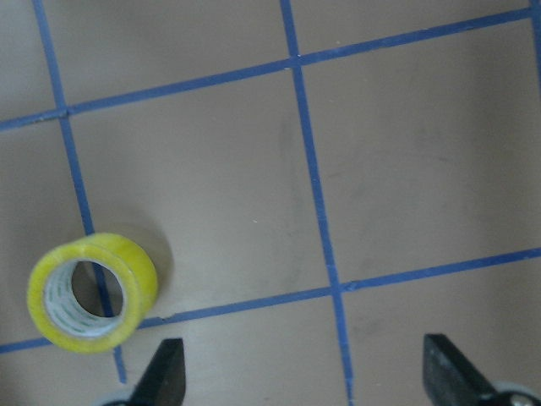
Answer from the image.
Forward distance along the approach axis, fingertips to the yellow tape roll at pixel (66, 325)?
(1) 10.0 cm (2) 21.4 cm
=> (2)
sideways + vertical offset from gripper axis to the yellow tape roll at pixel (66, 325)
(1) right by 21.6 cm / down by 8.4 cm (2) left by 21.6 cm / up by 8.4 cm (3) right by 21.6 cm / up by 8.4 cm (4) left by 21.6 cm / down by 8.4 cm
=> (4)
